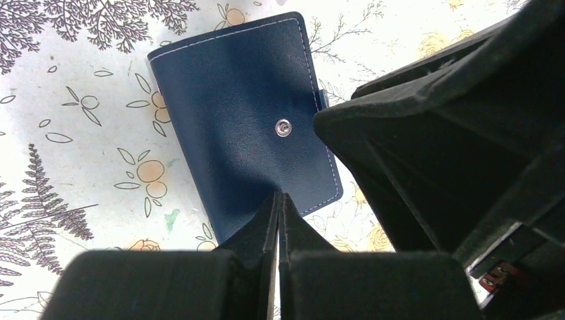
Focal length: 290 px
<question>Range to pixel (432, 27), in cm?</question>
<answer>21.5cm.</answer>
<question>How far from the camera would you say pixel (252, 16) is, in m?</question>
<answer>0.161m.</answer>
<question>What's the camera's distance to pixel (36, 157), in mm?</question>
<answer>125mm.</answer>
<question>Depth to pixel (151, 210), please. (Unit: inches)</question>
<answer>5.7in.</answer>
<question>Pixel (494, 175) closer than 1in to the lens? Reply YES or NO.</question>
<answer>NO.</answer>
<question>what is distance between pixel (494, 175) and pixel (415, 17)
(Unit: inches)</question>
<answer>7.3in.</answer>
